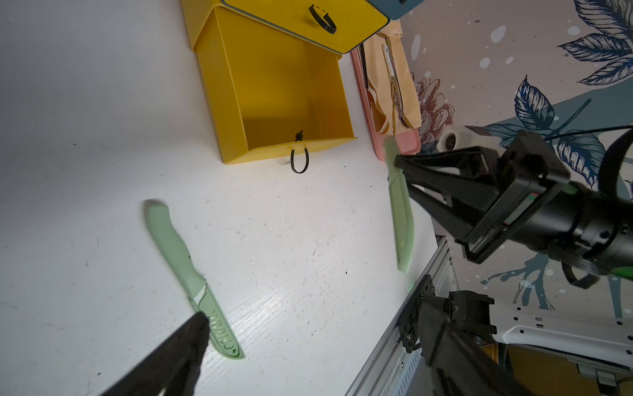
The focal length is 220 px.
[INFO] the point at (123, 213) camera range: 18.7 cm
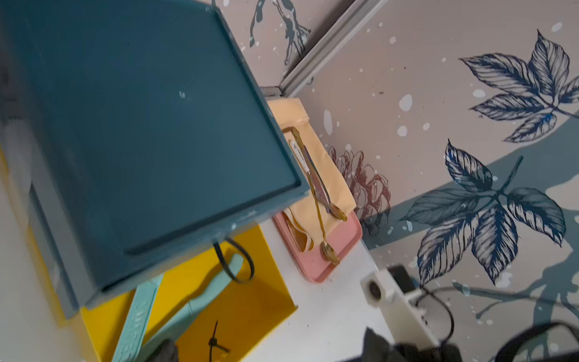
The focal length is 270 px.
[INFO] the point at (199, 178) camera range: 17.9 cm
